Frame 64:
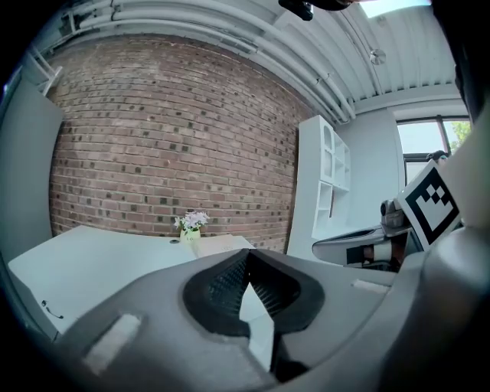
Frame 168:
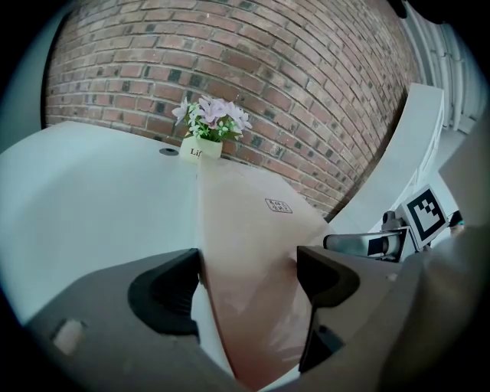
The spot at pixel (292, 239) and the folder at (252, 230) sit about 5.0 centimeters from each other.
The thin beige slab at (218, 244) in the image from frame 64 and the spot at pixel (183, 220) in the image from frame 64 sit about 23.0 centimeters from each other.
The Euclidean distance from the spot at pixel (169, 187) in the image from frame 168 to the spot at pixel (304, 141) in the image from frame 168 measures 50.2 centimeters.
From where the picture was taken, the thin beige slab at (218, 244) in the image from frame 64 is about 55.6 centimeters away.
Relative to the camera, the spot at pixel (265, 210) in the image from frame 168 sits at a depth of 13.8 centimeters.
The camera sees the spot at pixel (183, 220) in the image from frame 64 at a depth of 57.3 centimeters.
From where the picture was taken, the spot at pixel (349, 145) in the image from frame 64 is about 147.4 centimeters away.
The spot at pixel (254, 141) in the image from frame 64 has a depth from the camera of 90.7 centimeters.
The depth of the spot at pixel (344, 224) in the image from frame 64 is 135.8 centimeters.
